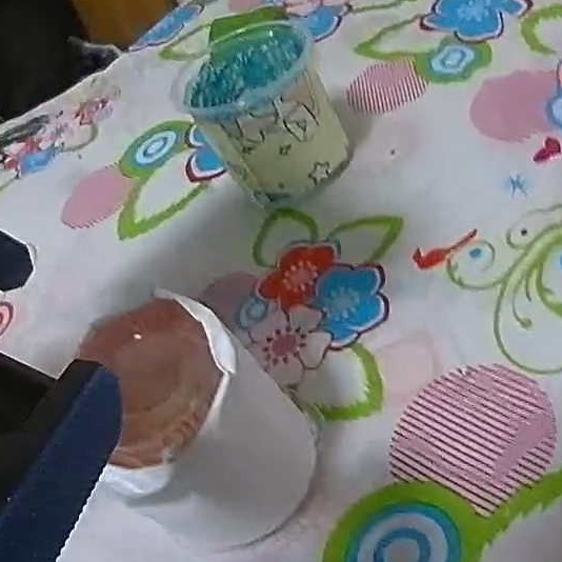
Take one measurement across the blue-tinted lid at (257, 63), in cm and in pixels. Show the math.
Real size ≈ 7.3 cm
Endpoints: (181, 99), (309, 39)
Size in the image = sqrt((309 - 181)^2 + (99 - 39)^2) = 141 px
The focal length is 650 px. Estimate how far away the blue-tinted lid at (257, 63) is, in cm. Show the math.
Depth = focal length * real size / size in the image = 650 * 7.3 / 141 = 33.7 cm
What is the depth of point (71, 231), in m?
0.38
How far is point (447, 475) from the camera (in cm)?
20.6
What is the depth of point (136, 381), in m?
0.19
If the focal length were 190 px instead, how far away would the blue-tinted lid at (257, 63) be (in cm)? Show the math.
Depth = focal length * real size / size in the image = 190 * 7.3 / 141 = 9.8 cm
